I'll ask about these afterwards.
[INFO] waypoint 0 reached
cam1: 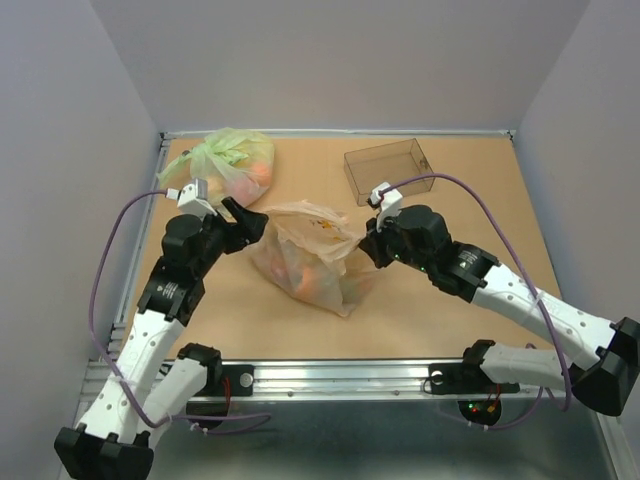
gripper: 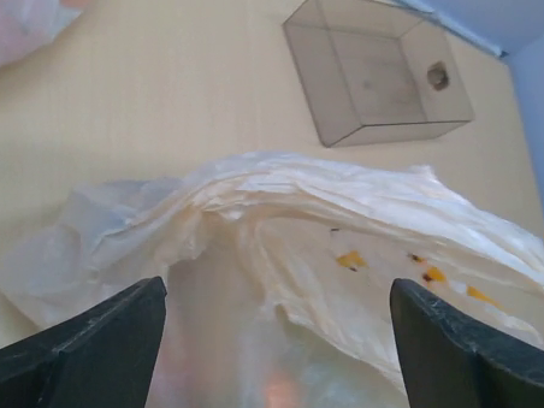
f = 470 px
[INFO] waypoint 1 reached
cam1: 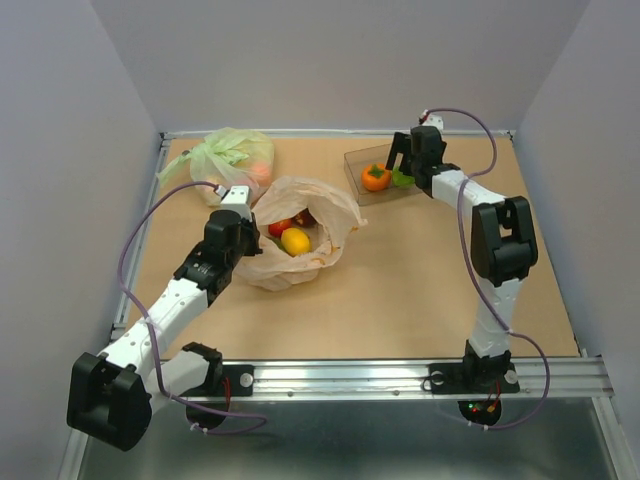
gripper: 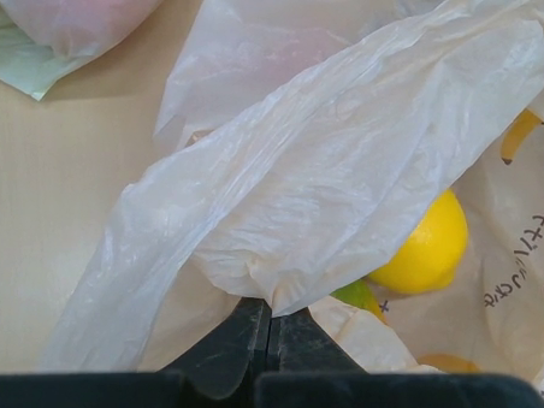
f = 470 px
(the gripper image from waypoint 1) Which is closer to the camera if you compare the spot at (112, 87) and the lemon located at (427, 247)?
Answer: The lemon located at (427, 247).
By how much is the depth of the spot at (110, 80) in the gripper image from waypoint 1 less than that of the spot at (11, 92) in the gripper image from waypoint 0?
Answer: 6.1 centimeters.
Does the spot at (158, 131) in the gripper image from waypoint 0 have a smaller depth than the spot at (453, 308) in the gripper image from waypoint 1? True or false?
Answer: False.
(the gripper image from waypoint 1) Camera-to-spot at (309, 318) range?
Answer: 10.4 centimeters.
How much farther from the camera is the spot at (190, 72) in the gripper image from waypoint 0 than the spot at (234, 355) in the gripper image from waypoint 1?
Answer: 36.9 centimeters.
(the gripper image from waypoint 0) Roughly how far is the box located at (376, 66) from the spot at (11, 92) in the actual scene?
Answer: 43.9 centimeters.
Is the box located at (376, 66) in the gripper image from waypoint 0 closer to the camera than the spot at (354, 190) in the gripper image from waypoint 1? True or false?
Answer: False.
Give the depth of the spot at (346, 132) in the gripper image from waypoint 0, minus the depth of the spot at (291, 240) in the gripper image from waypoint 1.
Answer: 37.9 centimeters.
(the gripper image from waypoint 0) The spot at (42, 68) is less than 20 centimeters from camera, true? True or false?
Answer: False.
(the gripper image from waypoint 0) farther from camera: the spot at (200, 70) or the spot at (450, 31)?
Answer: The spot at (450, 31).
